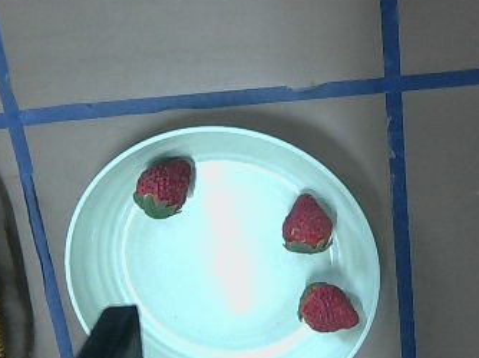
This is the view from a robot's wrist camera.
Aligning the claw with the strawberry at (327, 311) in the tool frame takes 0.5 cm to the right and 10.5 cm down.
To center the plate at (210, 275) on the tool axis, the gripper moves 7.1 cm to the left and 9.4 cm down.
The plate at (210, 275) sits 28.9 cm from the gripper's fingertips.
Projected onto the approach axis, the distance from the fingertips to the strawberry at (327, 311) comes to 23.5 cm.
